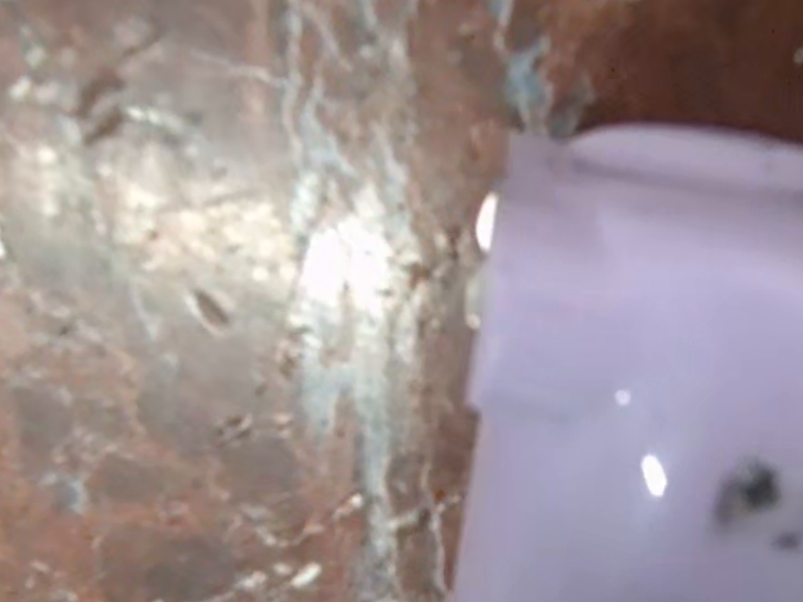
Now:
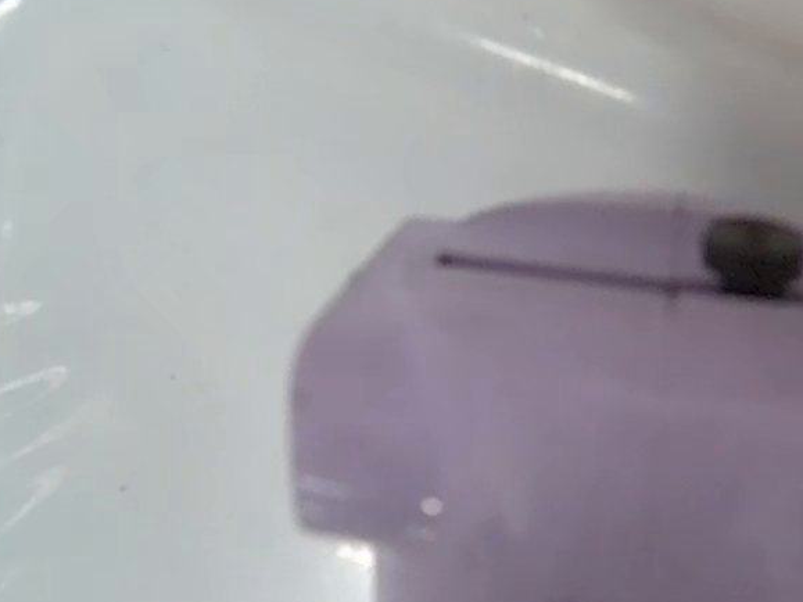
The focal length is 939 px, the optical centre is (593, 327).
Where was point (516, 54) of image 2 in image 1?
out of view
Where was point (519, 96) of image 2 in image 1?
out of view
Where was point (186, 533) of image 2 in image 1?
out of view
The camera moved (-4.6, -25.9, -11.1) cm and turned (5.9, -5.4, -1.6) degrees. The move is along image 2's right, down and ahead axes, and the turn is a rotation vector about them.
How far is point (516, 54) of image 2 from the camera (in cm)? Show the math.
In image 1: out of view, so can't triangulate
Estimated depth ≈ 9.7 cm
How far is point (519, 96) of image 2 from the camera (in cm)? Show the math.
In image 1: out of view, so can't triangulate
Estimated depth ≈ 9.9 cm
